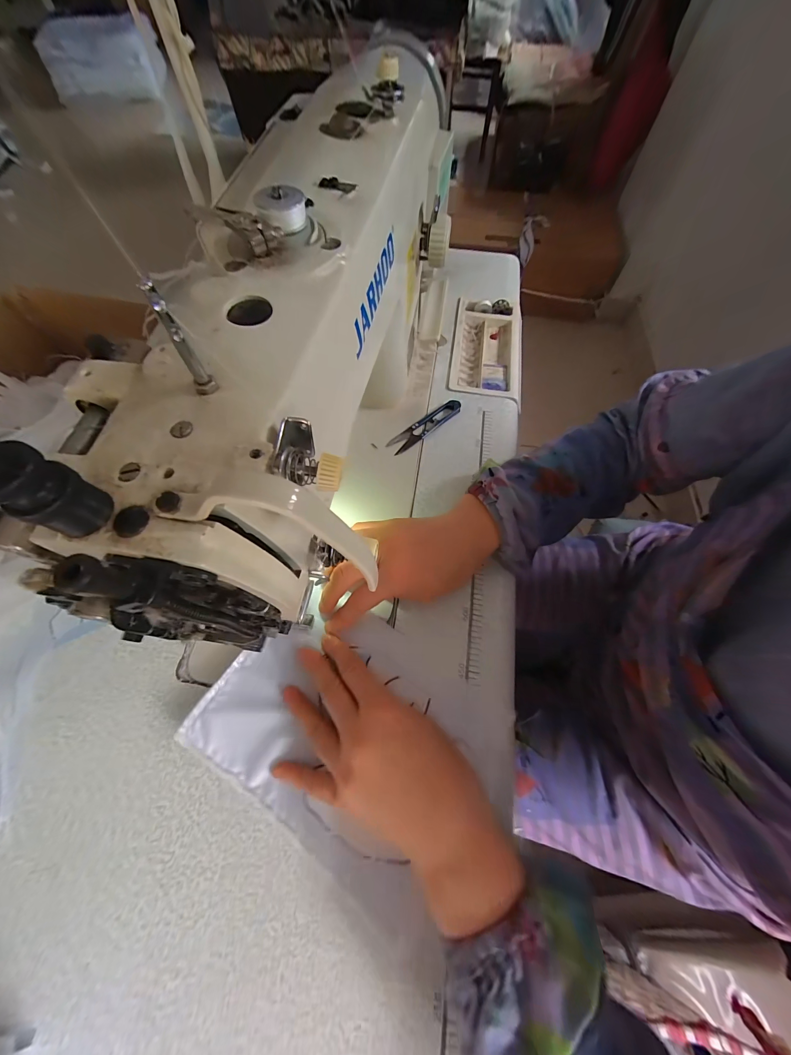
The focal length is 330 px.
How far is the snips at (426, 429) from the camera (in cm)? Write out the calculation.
Edges: (387, 448), (459, 400)
True size ≈ 10.3 cm
Size in the image = √((459 − 387)² + (448 − 400)²) = 87 px
Depth = focal length × true size / size in the image = 330 × 10.3 / 87 = 39.1 cm
